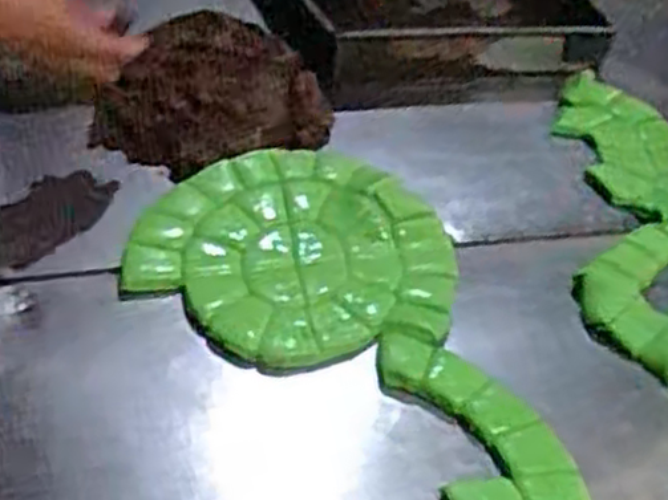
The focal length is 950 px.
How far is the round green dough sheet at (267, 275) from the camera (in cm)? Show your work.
Opposite edges: (120, 264), (458, 264)
Physical size ≈ 30.1 cm
Size in pixels = 458 − 120 = 338 px
Depth = focal length × physical size / size in pixels = 950 × 30.1 / 338 = 84.6 cm
